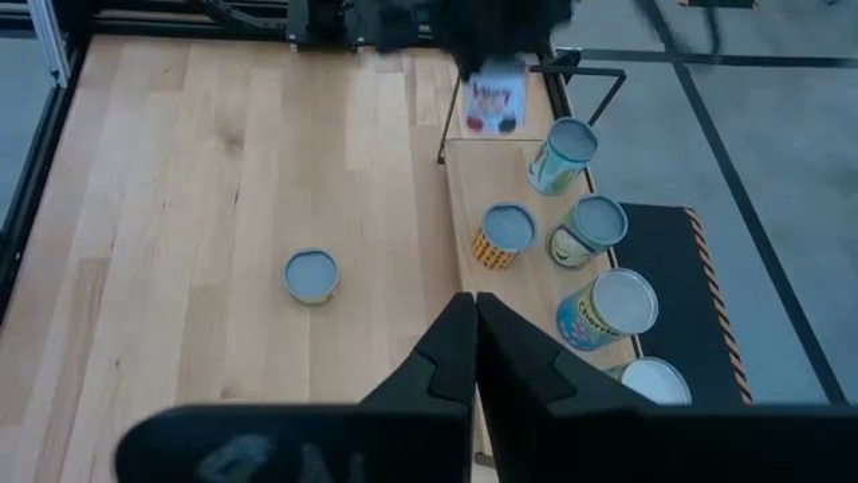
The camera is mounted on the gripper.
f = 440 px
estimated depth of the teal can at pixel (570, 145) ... 0.531 metres
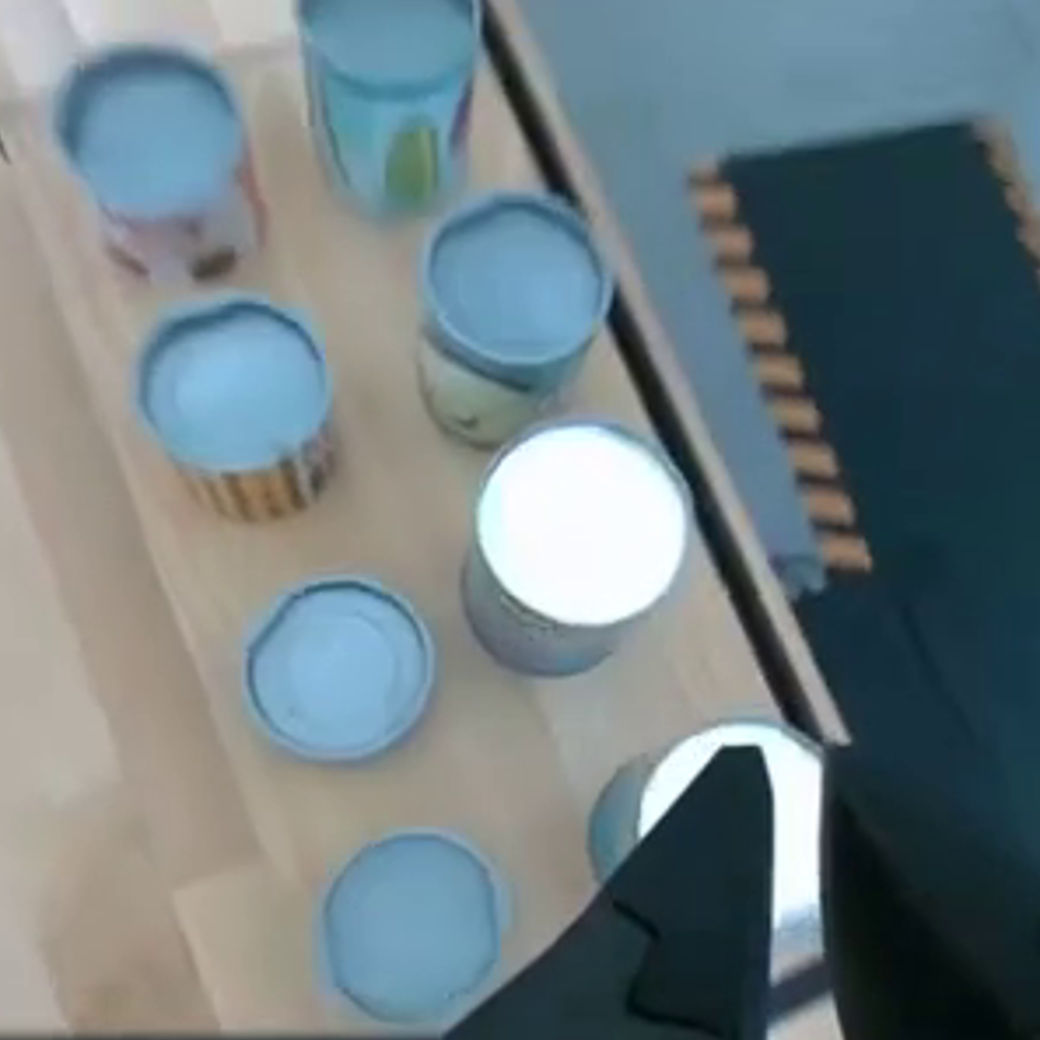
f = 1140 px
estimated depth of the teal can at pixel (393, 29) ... 0.394 metres
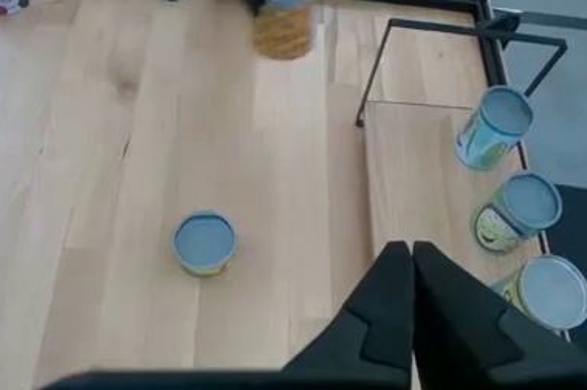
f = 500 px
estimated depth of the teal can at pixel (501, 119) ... 0.554 metres
